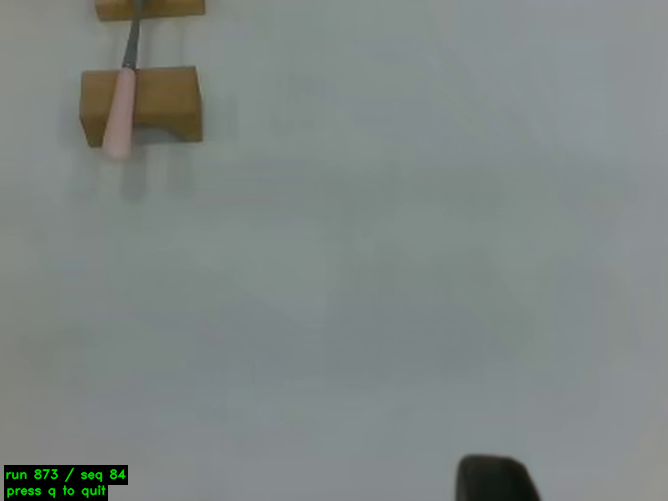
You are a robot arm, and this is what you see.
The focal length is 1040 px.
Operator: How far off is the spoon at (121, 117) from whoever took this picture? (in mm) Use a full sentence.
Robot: The camera is separated from the spoon at (121, 117) by 528 mm.
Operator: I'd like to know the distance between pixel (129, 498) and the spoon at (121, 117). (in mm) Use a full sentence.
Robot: The distance of pixel (129, 498) from the spoon at (121, 117) is about 189 mm.
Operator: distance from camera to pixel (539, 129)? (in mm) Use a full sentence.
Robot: From the viewpoint of this photo, pixel (539, 129) is 568 mm away.
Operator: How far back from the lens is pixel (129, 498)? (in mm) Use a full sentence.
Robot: Seen from the camera, pixel (129, 498) lies at a depth of 465 mm.
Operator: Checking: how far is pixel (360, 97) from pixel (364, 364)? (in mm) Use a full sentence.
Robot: Measured point to point, pixel (360, 97) and pixel (364, 364) are 159 mm apart.
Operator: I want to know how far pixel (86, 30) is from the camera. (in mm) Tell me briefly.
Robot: Measured from the camera, pixel (86, 30) is 596 mm away.
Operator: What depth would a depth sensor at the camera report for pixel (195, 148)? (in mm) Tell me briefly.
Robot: The depth of pixel (195, 148) is 558 mm.
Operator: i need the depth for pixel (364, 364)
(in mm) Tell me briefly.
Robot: The range from the camera to pixel (364, 364) is 499 mm.
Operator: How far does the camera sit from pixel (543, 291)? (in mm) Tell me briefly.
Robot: Pixel (543, 291) has a depth from the camera of 520 mm.
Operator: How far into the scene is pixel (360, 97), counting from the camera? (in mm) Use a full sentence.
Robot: As far as I can tell, pixel (360, 97) is 577 mm from the camera.
